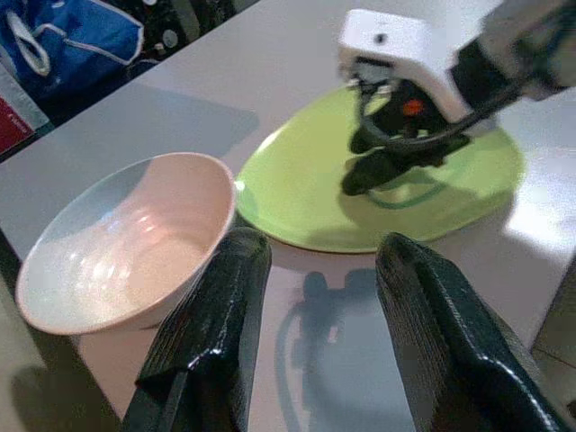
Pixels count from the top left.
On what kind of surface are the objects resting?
They are resting on a smooth, pale tabletop.
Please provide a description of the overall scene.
A pale pink bowl and a green plate rest on a light-coloured table, with two dark gripper fingers in the foreground. Another robotic gripper with a white casing and dark fingers reaches over the plate. Blue fabric and a red item are partly visible in the upper left corner.
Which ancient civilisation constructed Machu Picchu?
The Inca civilisation
The spot at <410, 226> vs the point @ <127, 242>: is the first one farther from the camera? Reply YES or NO.
NO
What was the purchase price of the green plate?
The photo cannot show that.
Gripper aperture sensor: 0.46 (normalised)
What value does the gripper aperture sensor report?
0.46 (normalised)
